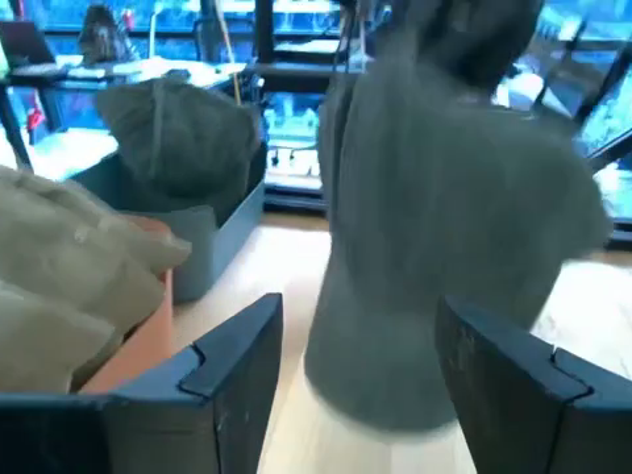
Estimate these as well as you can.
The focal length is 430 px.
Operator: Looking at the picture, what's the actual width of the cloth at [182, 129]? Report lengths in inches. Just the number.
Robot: 7.4
